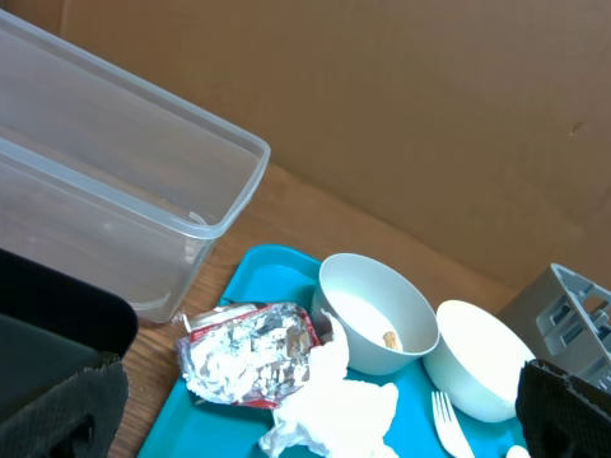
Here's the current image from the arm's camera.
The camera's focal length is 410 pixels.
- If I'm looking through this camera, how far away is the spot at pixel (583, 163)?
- about 54.6 centimeters
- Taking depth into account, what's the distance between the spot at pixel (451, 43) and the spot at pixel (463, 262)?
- about 32.1 centimeters
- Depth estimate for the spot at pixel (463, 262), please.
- about 64.1 centimeters
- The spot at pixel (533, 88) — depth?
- about 52.0 centimeters
